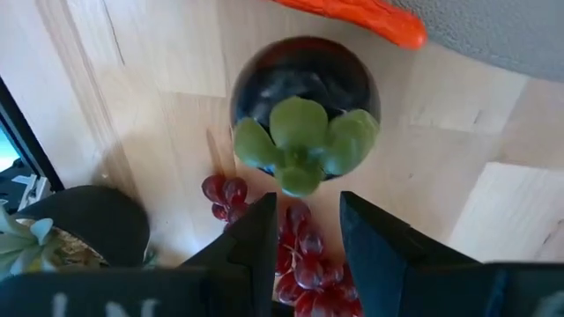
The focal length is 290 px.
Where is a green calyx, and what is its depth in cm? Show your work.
Location: (303, 112)
Edges: (287, 99), (324, 174)
Apparent size = sqrt((324 - 287)^2 + (174 - 99)^2) = 84 px
Actual size ≈ 2.8 cm
Distance = focal length * actual size / apparent size = 290 * 2.8 / 84 = 9.7 cm
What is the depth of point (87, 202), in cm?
22.1
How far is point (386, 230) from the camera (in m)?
0.070
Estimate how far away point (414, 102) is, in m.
0.137
